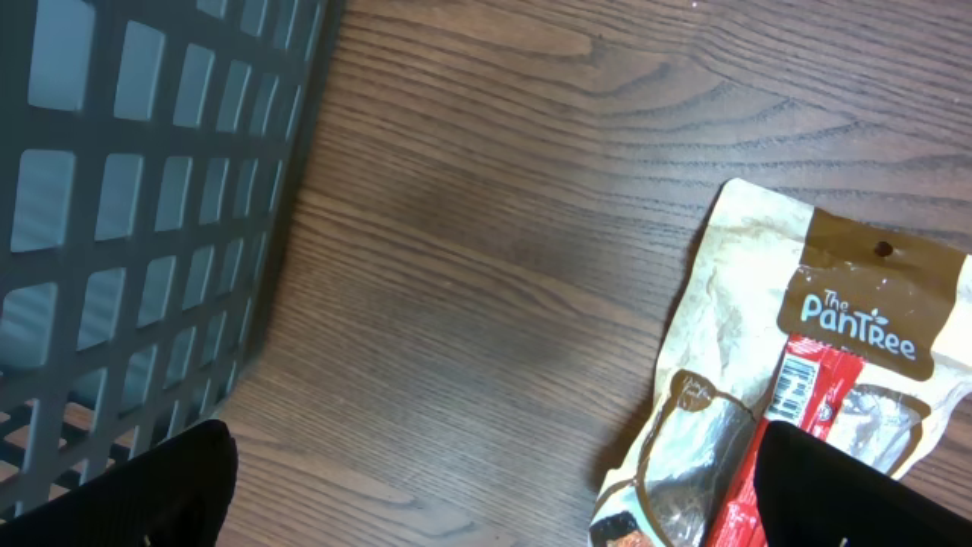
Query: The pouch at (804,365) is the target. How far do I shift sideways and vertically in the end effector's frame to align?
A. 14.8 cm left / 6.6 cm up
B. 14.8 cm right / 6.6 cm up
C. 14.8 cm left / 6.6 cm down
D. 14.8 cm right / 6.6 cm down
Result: D
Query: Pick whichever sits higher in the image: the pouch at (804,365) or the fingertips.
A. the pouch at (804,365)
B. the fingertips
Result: A
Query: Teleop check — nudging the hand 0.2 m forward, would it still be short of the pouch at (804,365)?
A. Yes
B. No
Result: B
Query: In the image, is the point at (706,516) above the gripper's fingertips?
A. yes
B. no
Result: B
